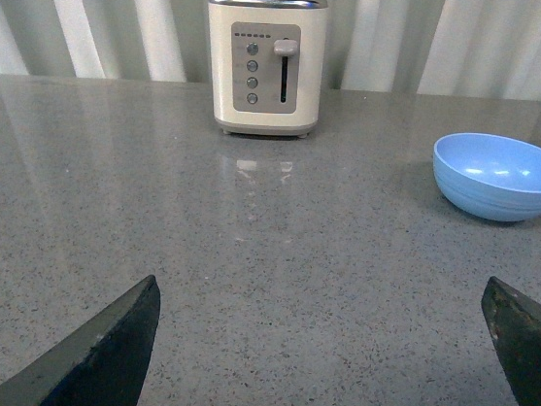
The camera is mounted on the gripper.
**Question:** Hey, which is nearer the camera, the surface at 412,75 or the surface at 219,43?
**Answer:** The surface at 219,43

**Question:** Kindly provide the distance between the surface at 253,225 and the surface at 422,38. In centimeters, please.
**Answer:** 59.2 cm

**Question:** Tell me how much more distant the surface at 253,225 is than the surface at 115,340. In centimeters, please.
**Answer:** 30.4 cm

**Question:** How far away from the viewer does the surface at 420,174 sit, in centimeters?
**Answer:** 48.3 cm

